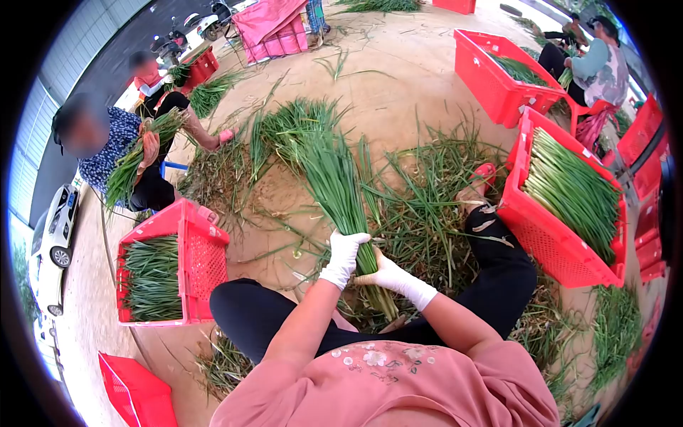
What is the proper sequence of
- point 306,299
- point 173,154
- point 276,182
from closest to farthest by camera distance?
point 306,299 → point 276,182 → point 173,154

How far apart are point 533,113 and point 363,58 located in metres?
1.126

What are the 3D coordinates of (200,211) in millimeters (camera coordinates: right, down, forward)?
(-673, -1, 884)

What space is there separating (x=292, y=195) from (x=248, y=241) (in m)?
0.268

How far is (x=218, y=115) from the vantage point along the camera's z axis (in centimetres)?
128.3

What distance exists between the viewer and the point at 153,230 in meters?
0.635

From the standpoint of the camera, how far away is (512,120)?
0.765 m

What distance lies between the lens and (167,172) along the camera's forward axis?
1.245m

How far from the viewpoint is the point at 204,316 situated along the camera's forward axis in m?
0.517

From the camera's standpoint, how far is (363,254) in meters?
0.471

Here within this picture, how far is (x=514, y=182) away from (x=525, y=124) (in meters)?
0.268

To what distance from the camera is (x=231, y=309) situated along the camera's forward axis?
1.363 ft

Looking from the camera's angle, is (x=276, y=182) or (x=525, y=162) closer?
(x=525, y=162)

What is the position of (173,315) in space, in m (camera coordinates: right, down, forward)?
(-0.631, 0.384, 0.566)

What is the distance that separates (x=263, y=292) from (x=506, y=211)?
27.96 inches

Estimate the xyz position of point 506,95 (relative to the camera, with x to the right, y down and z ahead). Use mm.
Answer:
(706, -501, 639)

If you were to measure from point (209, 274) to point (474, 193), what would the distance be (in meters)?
0.987

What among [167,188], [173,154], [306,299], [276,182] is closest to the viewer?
[306,299]

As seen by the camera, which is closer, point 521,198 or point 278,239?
point 521,198

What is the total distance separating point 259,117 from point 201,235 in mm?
788

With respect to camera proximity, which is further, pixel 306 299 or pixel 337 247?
pixel 337 247

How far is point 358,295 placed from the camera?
66.9 centimetres

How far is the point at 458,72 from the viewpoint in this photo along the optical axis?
968mm
